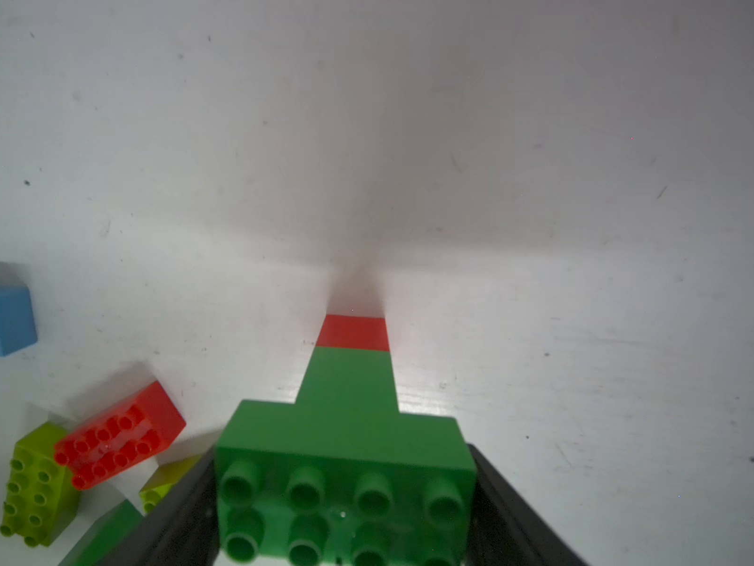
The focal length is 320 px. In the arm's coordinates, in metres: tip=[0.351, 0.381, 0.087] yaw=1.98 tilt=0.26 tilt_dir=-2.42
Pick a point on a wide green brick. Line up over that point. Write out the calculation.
Wide green brick: pixel (43, 498)
Where the gripper would land: (340, 462)
Error right in the image: about -0.181 m
Error up in the image: about -0.089 m
Image right, in the arm's axes = (cos(yaw), sin(yaw)) = (cos(1.98), sin(1.98)) = (-0.398, 0.917)
Image up, in the arm's axes = (-sin(yaw), cos(yaw)) = (-0.917, -0.398)
Move = error right * image right + error up * image up = -0.181 * (-0.398, 0.917) + (-0.089) * (-0.917, -0.398) = (0.154, -0.131) m
New position = tip + move = (0.351, 0.381) + (0.154, -0.131) = (0.505, 0.250) m
Distance to move = sqrt(0.154^2 + (-0.131)^2) = 0.202 m
Lined up before the move (within 0.02 m)? 0.202 >= 0.02, so no
